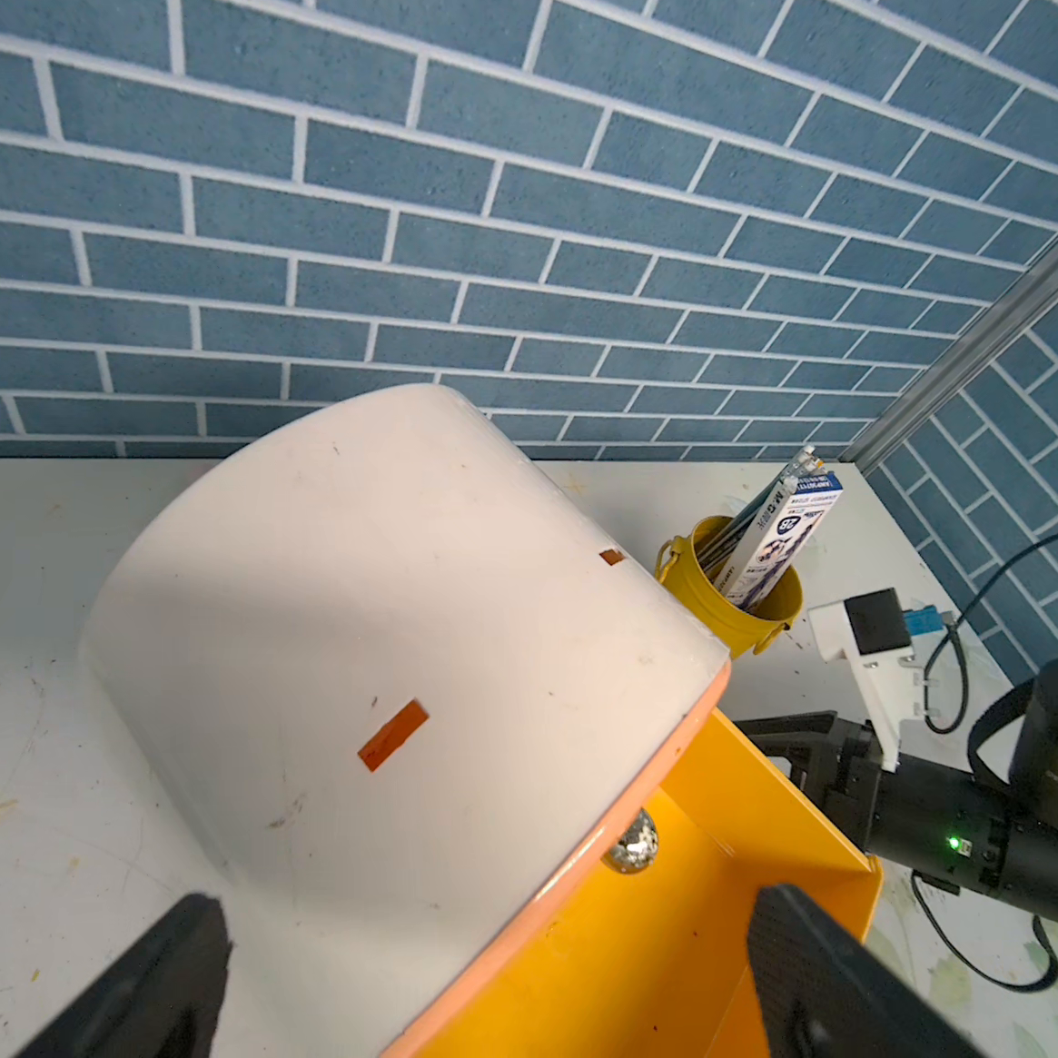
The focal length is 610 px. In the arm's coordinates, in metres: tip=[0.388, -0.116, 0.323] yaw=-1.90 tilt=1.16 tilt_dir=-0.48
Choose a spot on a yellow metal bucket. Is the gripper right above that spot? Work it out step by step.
Yellow metal bucket: at (742, 628)
Spot straight below the gripper: (383, 967)
Error right in the picture: about 0.269 m
Error up in the picture: about 0.219 m
Picture right, in the arm's axes = (cos(yaw), sin(yaw)) = (cos(-1.90), sin(-1.90)) = (-0.323, -0.946)
Picture up, in the arm's axes = (-sin(yaw), cos(yaw)) = (0.946, -0.323)
Move = error right * picture right + error up * picture up = 0.269 * (-0.323, -0.946) + 0.219 * (0.946, -0.323) = (0.120, -0.325) m
Target = tip + move = (0.388, -0.116) + (0.120, -0.325) = (0.508, -0.441) m
Length of the move = sqrt(0.120^2 + (-0.325)^2) = 0.346 m
Lined up (within 0.02 m)? 0.346 >= 0.02, so no
